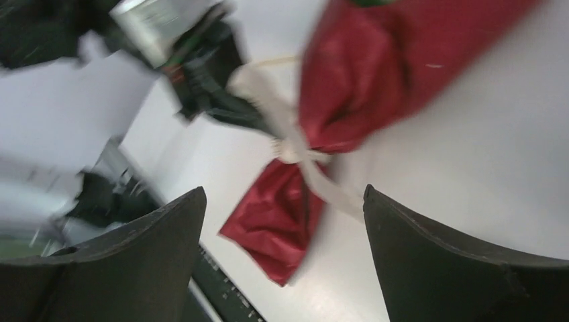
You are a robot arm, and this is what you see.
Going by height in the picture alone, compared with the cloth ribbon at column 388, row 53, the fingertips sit lower.
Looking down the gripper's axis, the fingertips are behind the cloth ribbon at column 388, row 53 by 193 mm.
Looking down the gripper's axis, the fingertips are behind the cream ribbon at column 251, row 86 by 131 mm.
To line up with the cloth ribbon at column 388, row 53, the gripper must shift right.
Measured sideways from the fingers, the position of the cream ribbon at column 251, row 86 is 29 mm left.
